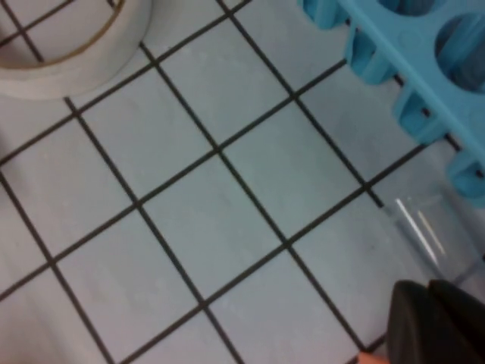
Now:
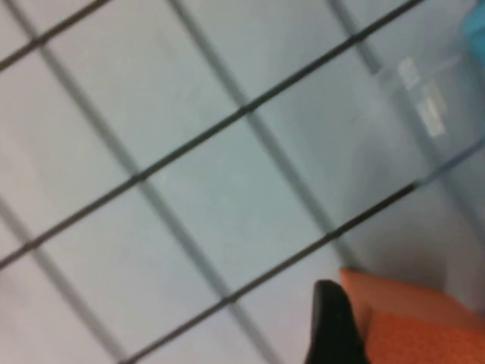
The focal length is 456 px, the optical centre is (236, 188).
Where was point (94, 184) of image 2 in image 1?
out of view
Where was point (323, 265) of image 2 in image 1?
out of view
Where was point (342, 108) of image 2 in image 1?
[376, 312]
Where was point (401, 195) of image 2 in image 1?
out of view
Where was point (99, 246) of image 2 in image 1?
out of view
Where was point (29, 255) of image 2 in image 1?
out of view
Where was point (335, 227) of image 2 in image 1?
out of view
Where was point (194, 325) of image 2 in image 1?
out of view
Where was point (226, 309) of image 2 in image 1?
out of view
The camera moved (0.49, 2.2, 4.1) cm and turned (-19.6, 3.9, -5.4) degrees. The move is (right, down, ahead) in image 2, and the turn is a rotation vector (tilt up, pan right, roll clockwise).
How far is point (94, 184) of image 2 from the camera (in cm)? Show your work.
Same point in image 1: out of view, so can't triangulate
Estimated depth ≈ 20.6 cm
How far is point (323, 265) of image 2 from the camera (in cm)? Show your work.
Same point in image 1: out of view, so can't triangulate
Estimated depth ≈ 21.7 cm
